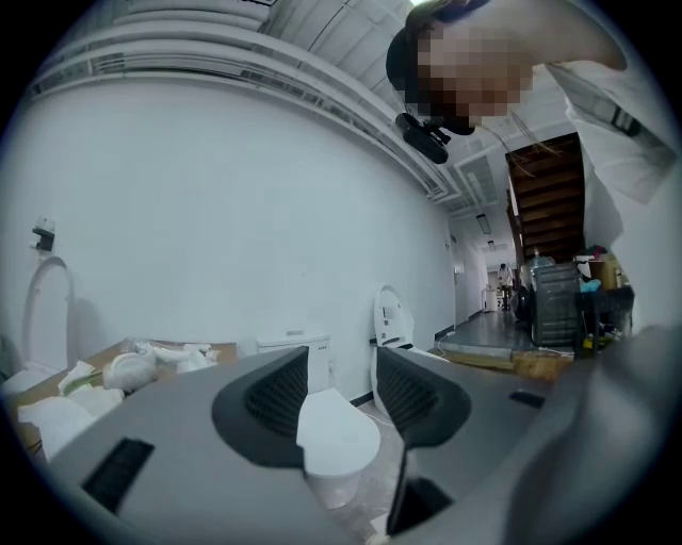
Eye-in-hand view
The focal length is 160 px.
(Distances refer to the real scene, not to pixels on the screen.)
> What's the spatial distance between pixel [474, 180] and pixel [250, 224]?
291.7 cm.
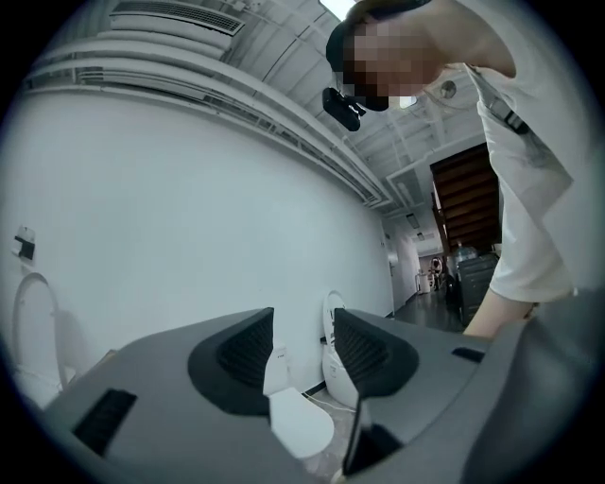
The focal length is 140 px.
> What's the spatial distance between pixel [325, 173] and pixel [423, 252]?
513.1 cm.
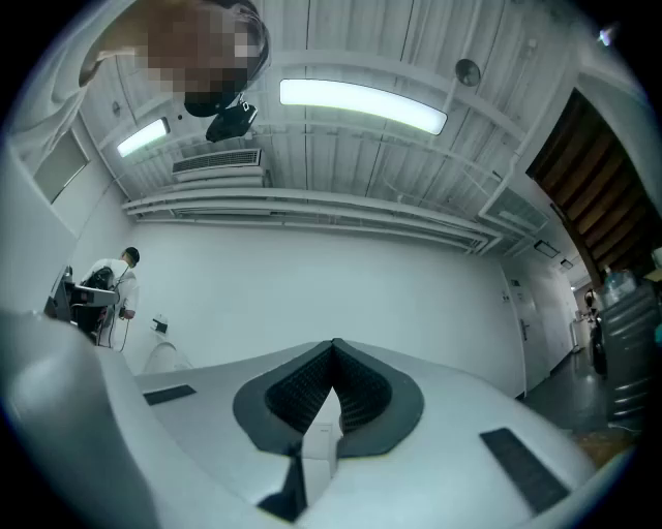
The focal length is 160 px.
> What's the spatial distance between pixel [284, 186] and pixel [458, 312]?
249.5 cm.
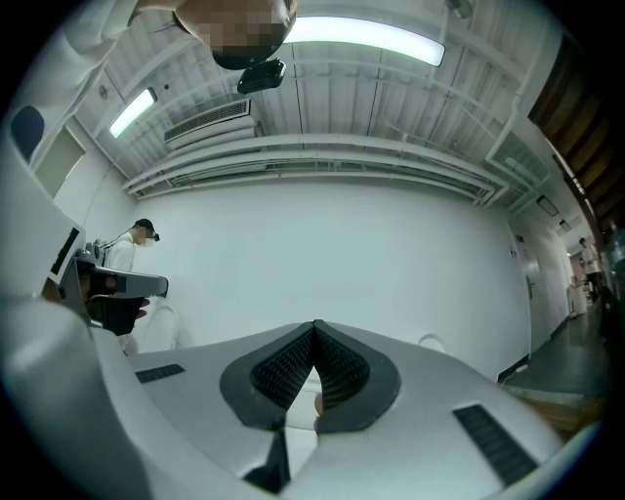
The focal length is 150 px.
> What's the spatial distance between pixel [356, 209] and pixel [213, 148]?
161.9 cm.
